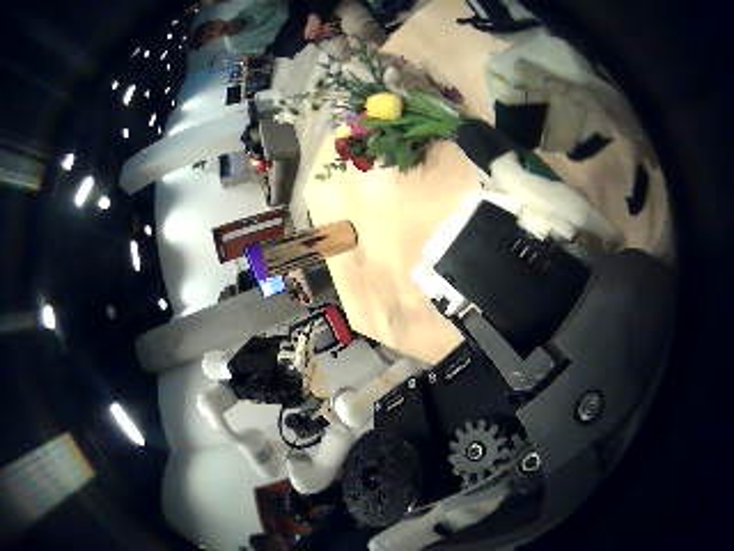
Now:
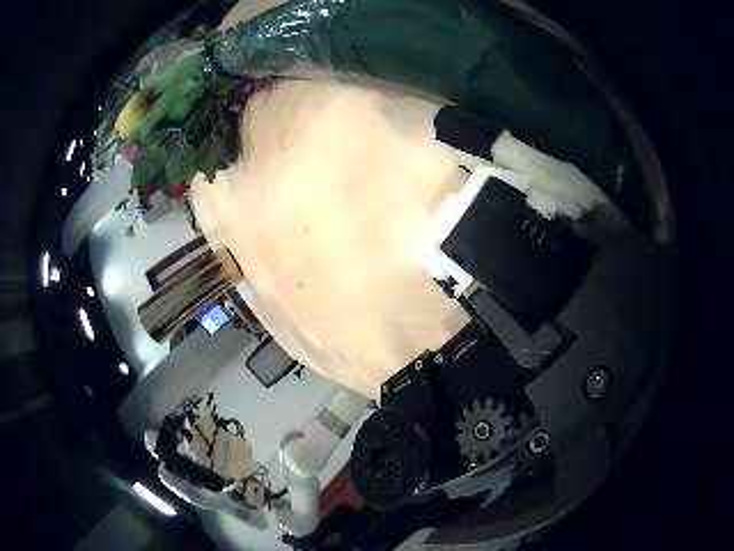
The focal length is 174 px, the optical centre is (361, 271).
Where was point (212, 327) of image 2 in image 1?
[267, 291]
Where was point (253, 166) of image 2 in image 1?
[430, 174]
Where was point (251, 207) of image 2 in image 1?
[412, 197]
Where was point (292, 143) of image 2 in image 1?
[469, 176]
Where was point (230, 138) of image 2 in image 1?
[409, 149]
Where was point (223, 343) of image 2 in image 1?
[272, 308]
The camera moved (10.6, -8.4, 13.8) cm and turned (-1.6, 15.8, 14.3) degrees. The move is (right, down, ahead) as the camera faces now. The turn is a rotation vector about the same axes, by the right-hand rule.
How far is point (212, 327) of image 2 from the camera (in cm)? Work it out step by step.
Match in image 1: (267, 291)
Lens distortion: too large to triangulate
Depth by eye ≈ 158.1 cm
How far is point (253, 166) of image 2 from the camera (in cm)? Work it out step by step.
Match in image 1: (430, 174)
Lens distortion: too large to triangulate
Depth by eye ≈ 14.0 cm
